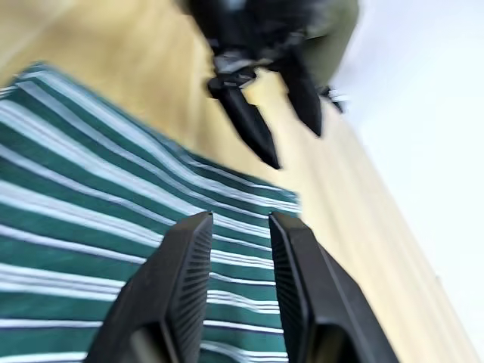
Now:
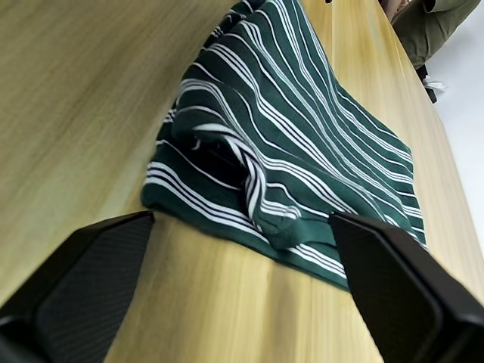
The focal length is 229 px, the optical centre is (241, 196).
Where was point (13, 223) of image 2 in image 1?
out of view
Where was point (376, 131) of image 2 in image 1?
[259, 189]
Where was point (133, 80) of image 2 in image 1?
out of view
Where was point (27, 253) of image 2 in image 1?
out of view
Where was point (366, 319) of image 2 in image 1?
on the gripper
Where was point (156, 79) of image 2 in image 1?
out of view
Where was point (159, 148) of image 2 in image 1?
out of view
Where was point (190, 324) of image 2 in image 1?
out of view
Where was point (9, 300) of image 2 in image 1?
on the gripper
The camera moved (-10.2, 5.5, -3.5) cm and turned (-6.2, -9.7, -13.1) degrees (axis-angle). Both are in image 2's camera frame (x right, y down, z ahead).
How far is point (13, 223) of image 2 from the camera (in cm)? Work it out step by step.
Same point in image 1: out of view, so can't triangulate
Depth by eye ~ 7.2 cm
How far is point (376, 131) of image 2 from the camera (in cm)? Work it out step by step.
Same point in image 1: (259, 189)
Lens distortion: small
Without the rotation = (259, 189) rotated by (6.2, 9.7, 13.1) degrees = (303, 173)
Shift in x = 303 - 376 = -73 px
Pixels from centre = 303 - 241 = 62 px
Depth = (focal length * move right - pixels from centre * move ahead) / shift = (229 * (-10.2) - 62 * (-3.5)) / (-73) = (-2335.8 - (-217)) / (-73) = -2118.8 / (-73) = 29.0 cm
